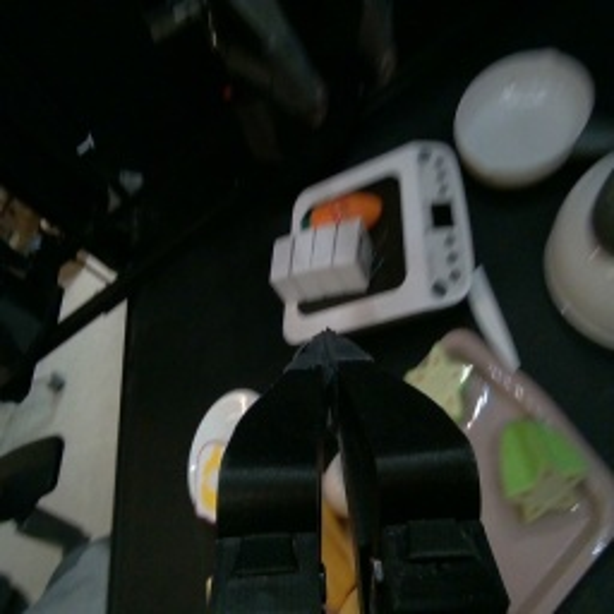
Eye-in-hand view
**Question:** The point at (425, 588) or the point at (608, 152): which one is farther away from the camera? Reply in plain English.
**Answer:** For the point at (425, 588) versus the point at (608, 152), the deeper object is the point at (608, 152).

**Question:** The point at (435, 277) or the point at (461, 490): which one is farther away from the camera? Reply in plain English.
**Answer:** For the point at (435, 277) versus the point at (461, 490), the deeper object is the point at (435, 277).

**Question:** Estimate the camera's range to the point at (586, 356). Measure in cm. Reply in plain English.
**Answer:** The estimated depth of the point at (586, 356) from the camera is 28.4 centimeters.

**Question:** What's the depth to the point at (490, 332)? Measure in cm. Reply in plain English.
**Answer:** The range from the camera to the point at (490, 332) is 32.2 centimeters.

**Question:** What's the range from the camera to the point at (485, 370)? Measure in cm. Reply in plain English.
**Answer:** Seen from the camera, the point at (485, 370) lies at a depth of 30.9 centimeters.

